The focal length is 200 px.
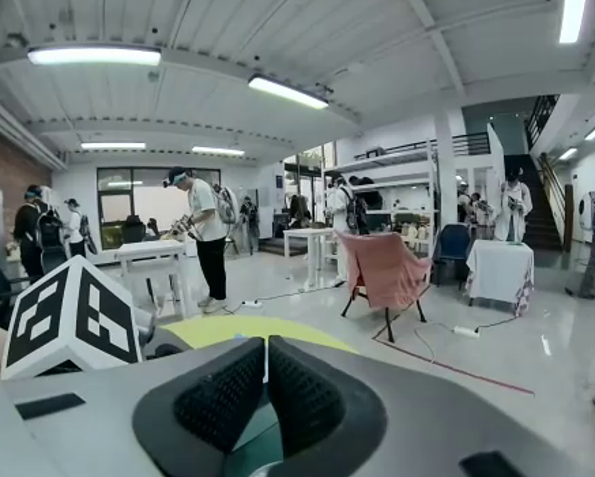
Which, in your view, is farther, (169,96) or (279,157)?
(279,157)

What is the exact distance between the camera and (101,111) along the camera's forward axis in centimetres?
228.3

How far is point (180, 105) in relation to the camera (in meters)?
2.852

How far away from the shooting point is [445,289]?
2.616 metres

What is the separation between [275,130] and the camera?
4.457 m

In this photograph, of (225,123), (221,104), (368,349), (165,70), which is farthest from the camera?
(225,123)

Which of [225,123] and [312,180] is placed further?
[312,180]

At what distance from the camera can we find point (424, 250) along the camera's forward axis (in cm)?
400.5

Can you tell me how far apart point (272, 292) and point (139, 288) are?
7.436 feet

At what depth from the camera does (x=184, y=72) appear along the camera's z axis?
2081 millimetres

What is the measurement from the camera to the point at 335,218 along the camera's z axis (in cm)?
304.6

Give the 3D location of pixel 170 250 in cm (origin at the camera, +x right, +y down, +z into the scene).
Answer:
(-123.3, 11.6, 178.4)

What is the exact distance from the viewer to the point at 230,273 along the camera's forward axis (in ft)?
12.119

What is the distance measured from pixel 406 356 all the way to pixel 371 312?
2.524 feet

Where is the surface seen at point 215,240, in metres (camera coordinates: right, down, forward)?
(-0.886, 0.024, 2.128)

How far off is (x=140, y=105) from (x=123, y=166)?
278.1cm

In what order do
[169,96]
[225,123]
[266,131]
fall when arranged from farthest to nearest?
[266,131] → [225,123] → [169,96]

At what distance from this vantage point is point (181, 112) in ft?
10.154

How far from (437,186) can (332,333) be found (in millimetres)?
2955

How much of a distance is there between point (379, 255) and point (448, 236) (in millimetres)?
2207

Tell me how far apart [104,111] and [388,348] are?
17.029 feet

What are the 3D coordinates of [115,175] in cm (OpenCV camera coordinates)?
(-495.6, -178.7, 423.5)

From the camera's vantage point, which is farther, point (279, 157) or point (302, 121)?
point (279, 157)
